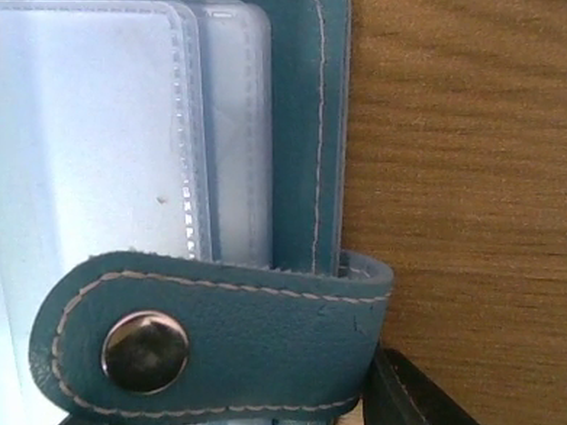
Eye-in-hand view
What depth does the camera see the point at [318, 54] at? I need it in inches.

3.0 in

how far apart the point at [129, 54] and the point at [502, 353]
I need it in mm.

71 mm

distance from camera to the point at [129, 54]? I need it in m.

0.073 m

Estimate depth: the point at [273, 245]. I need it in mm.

85 mm

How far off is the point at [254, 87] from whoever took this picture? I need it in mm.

74 mm

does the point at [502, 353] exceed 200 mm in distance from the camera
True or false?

false

